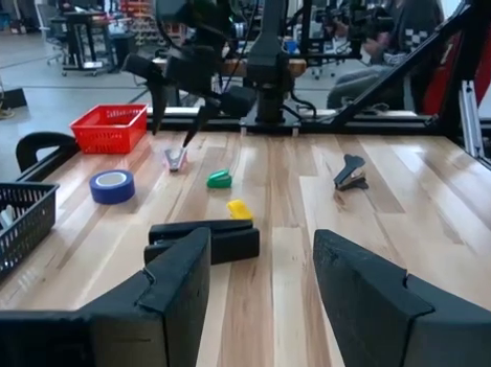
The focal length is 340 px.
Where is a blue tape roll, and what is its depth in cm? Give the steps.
Pixel: (112, 183)
Edges: (90, 186), (134, 186)
Apparent span = 134 - 90 = 44 px
True span ≈ 6.0 cm
Depth = focal length × true span / apparent span = 340 × 6.0 / 44 = 46.4 cm
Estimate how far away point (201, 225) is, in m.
0.381
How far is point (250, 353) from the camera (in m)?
0.272
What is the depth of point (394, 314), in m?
0.063
